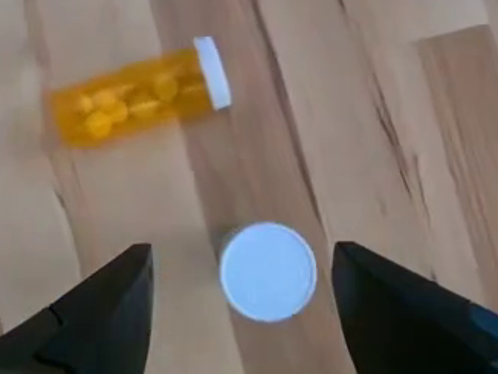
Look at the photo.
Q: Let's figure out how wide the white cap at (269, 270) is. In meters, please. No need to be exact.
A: 0.03 meters, roughly.
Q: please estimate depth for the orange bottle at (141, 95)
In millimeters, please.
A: That's 188 millimeters.
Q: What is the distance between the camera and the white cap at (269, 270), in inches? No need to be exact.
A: Estimated at 5 inches.
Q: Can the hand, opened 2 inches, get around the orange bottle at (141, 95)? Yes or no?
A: yes
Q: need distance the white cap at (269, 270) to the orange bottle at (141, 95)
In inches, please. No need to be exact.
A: 3 inches
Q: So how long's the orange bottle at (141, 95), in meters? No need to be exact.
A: I'd say 0.07 meters.
